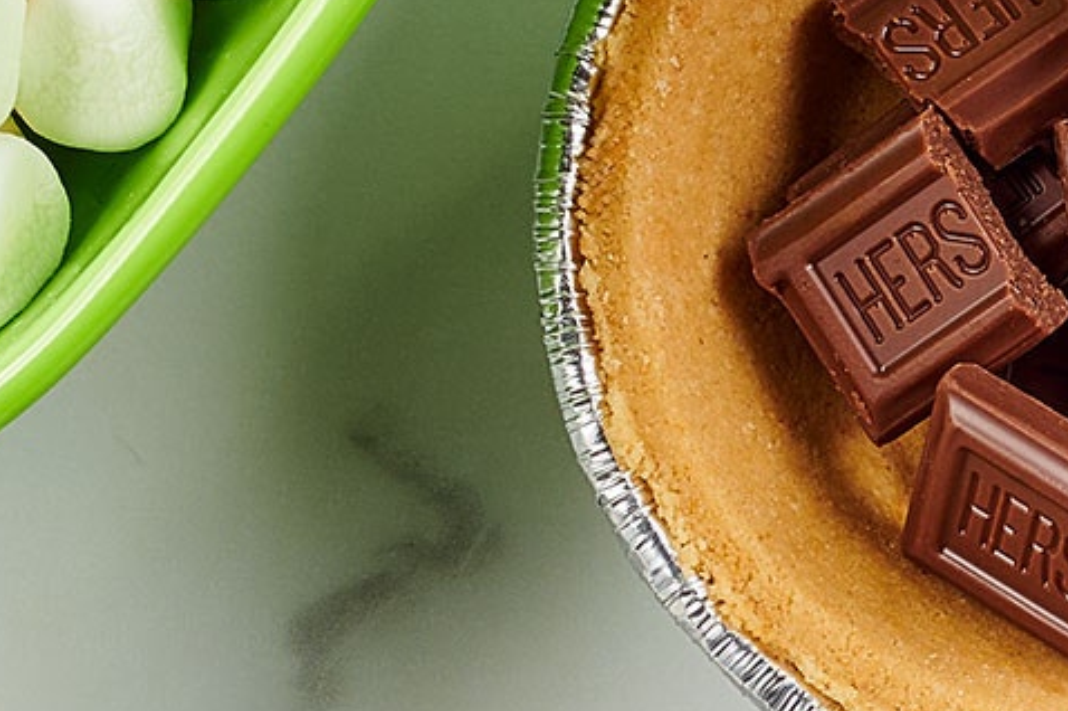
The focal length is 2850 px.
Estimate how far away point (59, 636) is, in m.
0.24
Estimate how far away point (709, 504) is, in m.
0.21
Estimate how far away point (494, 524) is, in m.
0.24
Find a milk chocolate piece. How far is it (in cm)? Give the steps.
Location: (901, 271)
Opposite edges: (834, 159), (957, 363)
Size in the image = √((957 - 834)² + (363 - 159)²) = 238 px
Physical size ≈ 1.8 cm
Distance from the camera = focal length · physical size / size in the image = 2850 · 1.8 / 238 = 21.6 cm
